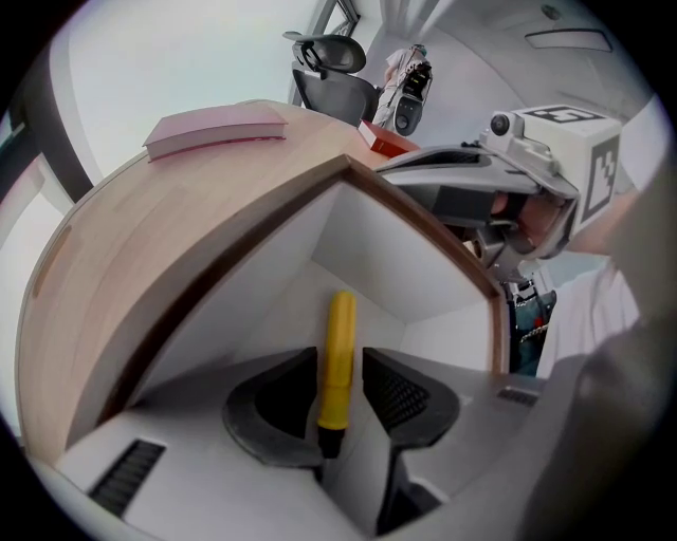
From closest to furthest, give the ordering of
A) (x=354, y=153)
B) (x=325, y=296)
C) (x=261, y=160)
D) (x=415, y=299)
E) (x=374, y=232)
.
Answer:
(x=374, y=232) < (x=415, y=299) < (x=325, y=296) < (x=261, y=160) < (x=354, y=153)

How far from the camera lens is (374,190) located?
0.236 feet

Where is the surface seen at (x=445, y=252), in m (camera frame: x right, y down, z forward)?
(0.057, -0.010, 0.074)

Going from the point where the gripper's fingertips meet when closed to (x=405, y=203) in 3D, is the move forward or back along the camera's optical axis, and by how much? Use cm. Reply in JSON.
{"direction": "back", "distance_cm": 4.0}

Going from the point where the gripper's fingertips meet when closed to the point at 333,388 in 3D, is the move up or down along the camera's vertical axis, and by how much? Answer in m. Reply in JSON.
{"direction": "down", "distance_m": 0.023}

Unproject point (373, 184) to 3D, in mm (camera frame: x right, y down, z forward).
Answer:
(17, -41, 70)

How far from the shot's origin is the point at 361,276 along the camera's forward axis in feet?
0.413

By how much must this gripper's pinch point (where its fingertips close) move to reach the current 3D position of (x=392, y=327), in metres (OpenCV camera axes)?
(0.043, -0.001, 0.030)

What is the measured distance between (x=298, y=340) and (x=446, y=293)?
4.27 inches

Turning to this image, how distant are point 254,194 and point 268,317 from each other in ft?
0.446

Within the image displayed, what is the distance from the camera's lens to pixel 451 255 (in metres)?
0.074

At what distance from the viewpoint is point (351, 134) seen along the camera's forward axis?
0.363 metres

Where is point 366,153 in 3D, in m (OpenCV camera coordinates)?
(0.067, -0.272, 0.320)

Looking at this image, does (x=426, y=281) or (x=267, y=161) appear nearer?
(x=426, y=281)

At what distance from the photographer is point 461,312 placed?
91 millimetres

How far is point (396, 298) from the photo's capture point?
0.123 meters

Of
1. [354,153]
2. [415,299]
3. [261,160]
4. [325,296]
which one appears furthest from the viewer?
[354,153]

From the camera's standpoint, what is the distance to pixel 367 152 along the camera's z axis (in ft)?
1.066

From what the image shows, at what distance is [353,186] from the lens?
75mm

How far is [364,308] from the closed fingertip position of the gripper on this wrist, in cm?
3.9

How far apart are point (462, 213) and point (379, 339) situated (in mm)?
115

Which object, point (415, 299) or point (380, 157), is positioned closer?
point (415, 299)

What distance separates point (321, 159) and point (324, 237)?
0.209m

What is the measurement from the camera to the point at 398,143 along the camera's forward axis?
35.1cm

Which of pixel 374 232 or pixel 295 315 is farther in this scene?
pixel 295 315

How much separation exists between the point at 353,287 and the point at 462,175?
115mm

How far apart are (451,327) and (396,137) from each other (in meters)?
0.532
